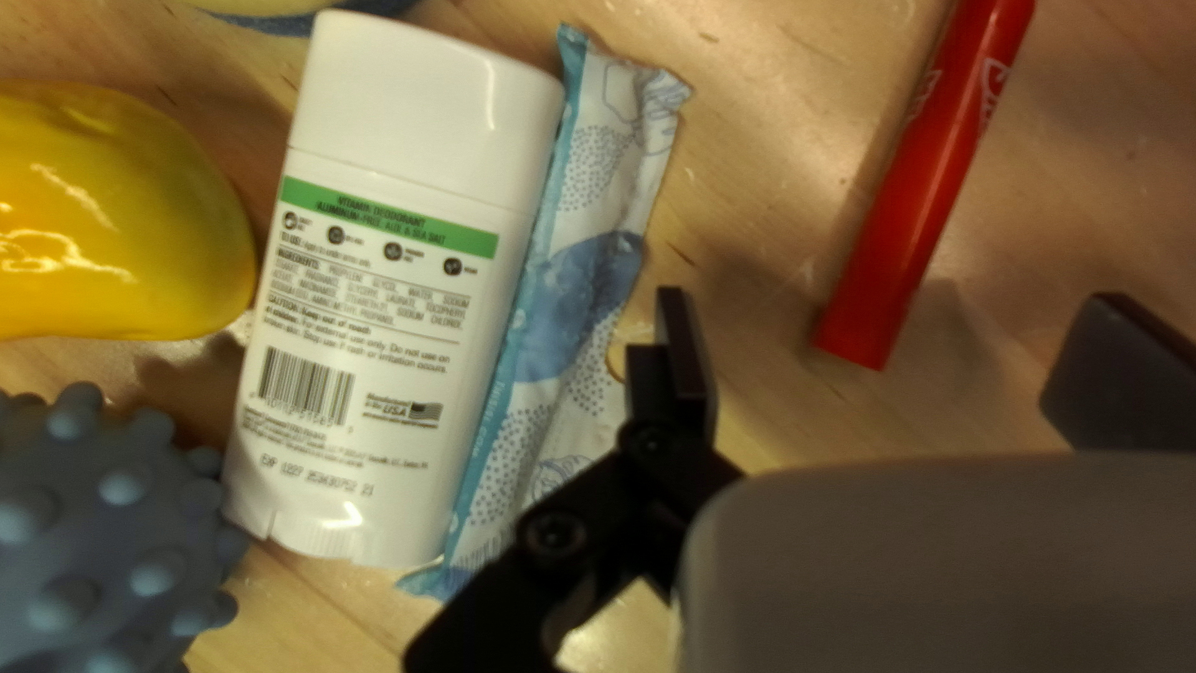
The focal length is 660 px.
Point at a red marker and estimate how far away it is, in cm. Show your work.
Pixel: (953, 108)
Edges: (894, 160), (960, 188)
Size in pixels = sqrt((960 - 894)**2 + (188 - 160)**2) = 72 px
Physical size ~ 1.6 cm
Distance from the camera = focal length * physical size / size in pixels = 660 * 1.6 / 72 = 14.7 cm
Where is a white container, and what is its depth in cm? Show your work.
Pixel: (425, 115)
Edges: (328, 556), (445, 37)
Size in pixels = sqrt((445 - 328)**2 + (556 - 37)**2) = 532 px
Physical size ~ 11.3 cm
Distance from the camera = focal length * physical size / size in pixels = 660 * 11.3 / 532 = 14.0 cm
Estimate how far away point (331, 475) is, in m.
0.142
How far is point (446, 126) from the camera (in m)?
0.133
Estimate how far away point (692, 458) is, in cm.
9.9
